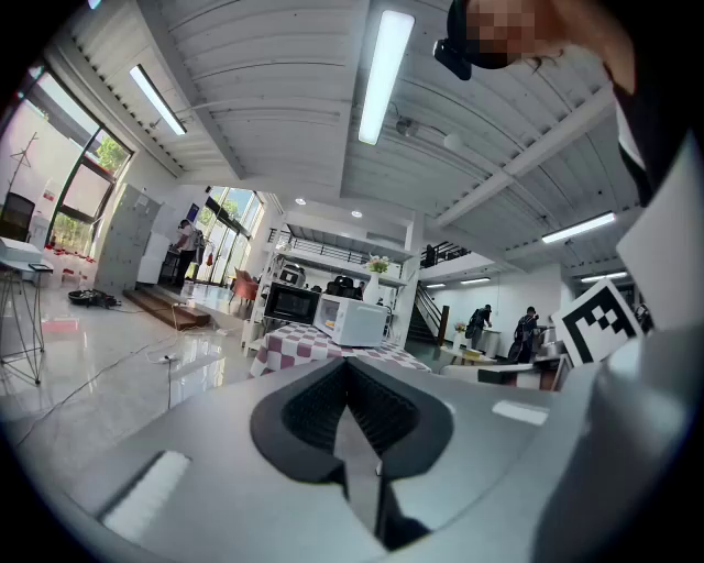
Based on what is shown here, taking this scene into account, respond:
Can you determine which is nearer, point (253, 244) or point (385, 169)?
point (385, 169)

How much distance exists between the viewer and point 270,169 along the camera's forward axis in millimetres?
2501

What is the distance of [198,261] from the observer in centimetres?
323.4

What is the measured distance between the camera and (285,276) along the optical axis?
2091mm

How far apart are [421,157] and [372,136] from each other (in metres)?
0.827

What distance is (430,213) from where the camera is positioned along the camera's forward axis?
2808mm

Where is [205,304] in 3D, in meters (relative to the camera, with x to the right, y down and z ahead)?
(-2.699, 0.530, 2.588)

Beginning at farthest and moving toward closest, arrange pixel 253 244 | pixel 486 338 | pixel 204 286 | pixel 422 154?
pixel 253 244, pixel 204 286, pixel 486 338, pixel 422 154

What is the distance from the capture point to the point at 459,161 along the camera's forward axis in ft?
5.124

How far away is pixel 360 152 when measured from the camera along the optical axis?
6.227ft

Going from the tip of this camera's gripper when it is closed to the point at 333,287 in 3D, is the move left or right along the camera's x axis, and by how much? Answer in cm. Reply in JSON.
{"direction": "left", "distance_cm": 22.4}

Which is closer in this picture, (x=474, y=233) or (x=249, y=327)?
(x=249, y=327)

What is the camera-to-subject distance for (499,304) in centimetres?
383.6

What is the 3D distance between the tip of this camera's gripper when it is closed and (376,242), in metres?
2.184

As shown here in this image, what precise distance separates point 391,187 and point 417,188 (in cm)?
41.8

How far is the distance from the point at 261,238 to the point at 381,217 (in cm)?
555.5

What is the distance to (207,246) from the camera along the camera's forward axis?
439.0 cm

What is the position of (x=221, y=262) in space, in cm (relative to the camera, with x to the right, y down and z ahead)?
(-457.3, -51.4, 524.3)

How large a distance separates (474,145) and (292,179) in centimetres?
279.3

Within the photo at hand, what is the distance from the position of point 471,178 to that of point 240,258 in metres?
7.521

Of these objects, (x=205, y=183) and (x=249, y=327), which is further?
(x=205, y=183)

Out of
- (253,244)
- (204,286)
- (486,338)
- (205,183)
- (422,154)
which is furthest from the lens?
(253,244)

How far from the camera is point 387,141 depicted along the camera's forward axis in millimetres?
1632

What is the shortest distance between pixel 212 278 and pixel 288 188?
4592mm

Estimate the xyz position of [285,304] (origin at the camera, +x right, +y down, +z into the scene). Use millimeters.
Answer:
(-419, 190, 1090)

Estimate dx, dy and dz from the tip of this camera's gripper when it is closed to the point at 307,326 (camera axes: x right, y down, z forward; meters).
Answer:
(-0.292, 0.304, 1.041)

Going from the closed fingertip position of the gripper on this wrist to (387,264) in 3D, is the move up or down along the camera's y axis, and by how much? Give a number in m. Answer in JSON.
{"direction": "up", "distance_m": 0.128}
